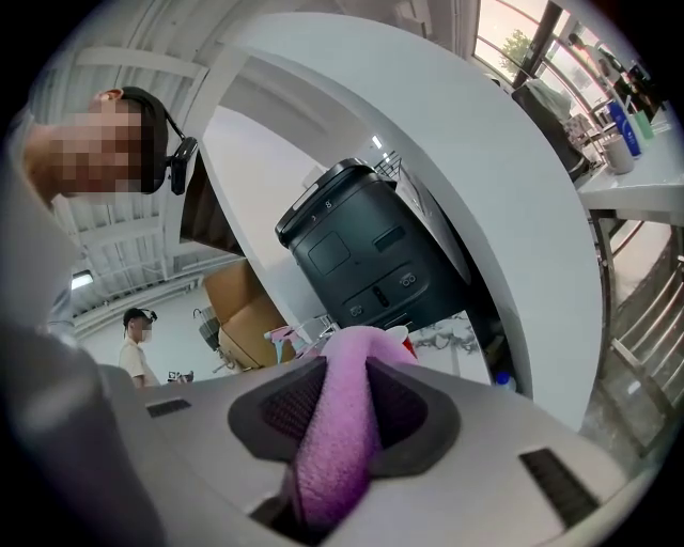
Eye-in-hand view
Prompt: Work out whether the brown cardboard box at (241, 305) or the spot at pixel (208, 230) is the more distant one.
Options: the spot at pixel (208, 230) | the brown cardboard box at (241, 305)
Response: the spot at pixel (208, 230)

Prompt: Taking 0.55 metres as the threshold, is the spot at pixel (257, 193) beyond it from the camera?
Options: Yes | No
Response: Yes

